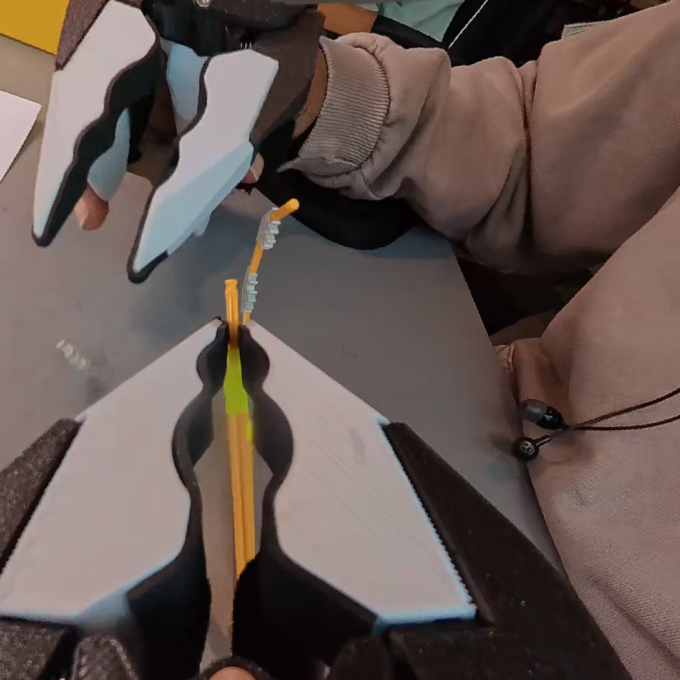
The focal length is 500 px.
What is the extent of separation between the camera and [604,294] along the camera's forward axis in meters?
0.302

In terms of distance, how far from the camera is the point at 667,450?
0.800 ft

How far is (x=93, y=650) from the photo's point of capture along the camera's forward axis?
52 mm

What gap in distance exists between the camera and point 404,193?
39.0 centimetres

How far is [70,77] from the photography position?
0.173 meters

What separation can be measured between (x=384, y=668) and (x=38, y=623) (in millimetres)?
42

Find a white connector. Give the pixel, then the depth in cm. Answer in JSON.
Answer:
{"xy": [268, 236], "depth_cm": 16.4}

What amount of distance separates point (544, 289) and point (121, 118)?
425mm

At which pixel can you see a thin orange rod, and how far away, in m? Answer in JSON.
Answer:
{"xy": [236, 481], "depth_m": 0.147}

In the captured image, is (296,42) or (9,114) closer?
(296,42)

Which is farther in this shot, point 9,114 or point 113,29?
point 9,114

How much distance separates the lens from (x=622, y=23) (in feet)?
1.239

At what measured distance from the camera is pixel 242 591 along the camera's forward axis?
16.9cm

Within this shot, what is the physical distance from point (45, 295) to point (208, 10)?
0.140m

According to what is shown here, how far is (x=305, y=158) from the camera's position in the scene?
0.332 metres

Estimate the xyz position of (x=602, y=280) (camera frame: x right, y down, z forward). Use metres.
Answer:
(0.135, -0.029, 0.311)

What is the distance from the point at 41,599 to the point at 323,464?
48mm

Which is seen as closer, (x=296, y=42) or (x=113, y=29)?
(x=113, y=29)

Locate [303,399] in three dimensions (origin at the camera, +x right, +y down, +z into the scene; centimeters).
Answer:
(-0.9, 1.3, 10.3)
